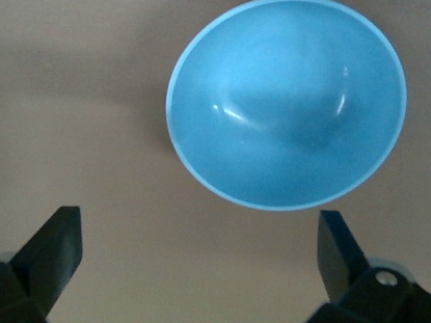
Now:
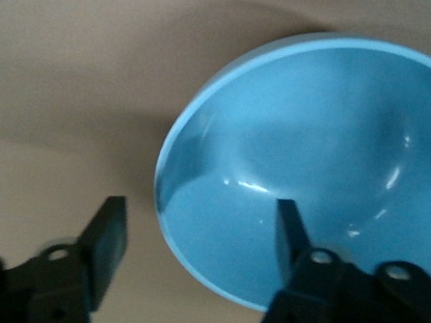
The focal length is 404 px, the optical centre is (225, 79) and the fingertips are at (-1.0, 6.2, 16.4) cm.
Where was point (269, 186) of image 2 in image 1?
[252, 120]
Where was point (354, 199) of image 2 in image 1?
[315, 125]
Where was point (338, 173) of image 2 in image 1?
[302, 107]
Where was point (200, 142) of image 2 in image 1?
[199, 88]
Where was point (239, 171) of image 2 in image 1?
[229, 108]
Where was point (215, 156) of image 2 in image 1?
[211, 98]
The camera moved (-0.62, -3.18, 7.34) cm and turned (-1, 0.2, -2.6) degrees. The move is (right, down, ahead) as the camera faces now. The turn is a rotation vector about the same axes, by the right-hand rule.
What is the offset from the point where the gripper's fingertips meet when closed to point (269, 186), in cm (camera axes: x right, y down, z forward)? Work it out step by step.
In image 1: (252, 120)
Lens distortion: small
With the camera's turn undone = (252, 120) rotated by (1, -0.2, 2.6) degrees = (249, 114)
Shift in y = 114 - 186 = -72 px
Pixels from centre = 114 - 79 = 35 px
Depth = (focal length * move down - pixels from centre * move ahead) / shift = (404 * (-3.18) - 35 * 7.34) / (-72) = (-1284.72 - 256.9) / (-72) = -1541.62 / (-72) = 21.4 cm
Right of the camera = (x - centre x) * depth / focal length = (269 - 225) * 21.4 / 404 = 2.3 cm
Down from the camera = (y - centre y) * depth / focal length = (186 - 79) * 21.4 / 404 = 5.7 cm
From the fingertips = (right, down, depth) - fingertips = (2.3, 5.7, 21.4) - (-1.0, 6.2, 16.4) = (3.3, -0.5, 5.0) cm
If I closed now, would that point be between the fingertips? no
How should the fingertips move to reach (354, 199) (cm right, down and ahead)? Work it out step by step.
In image 1: (315, 125)
Lens distortion: small
With the camera's turn undone = (315, 125) rotated by (1, -0.2, 2.6) degrees = (311, 122)
Shift in y = 122 - 199 = -77 px
Pixels from centre = 122 - 79 = 43 px
Depth = (focal length * move down - pixels from centre * move ahead) / shift = (404 * (-3.18) - 43 * 7.34) / (-77) = (-1284.72 - 315.62) / (-77) = -1600.34 / (-77) = 20.8 cm
Right of the camera = (x - centre x) * depth / focal length = (354 - 225) * 20.8 / 404 = 6.6 cm
Down from the camera = (y - centre y) * depth / focal length = (199 - 79) * 20.8 / 404 = 6.2 cm
From the fingertips = (right, down, depth) - fingertips = (6.6, 6.2, 20.8) - (-1.0, 6.2, 16.4) = (7.6, 0.0, 4.4) cm
If I closed now, would that point be between the fingertips? no
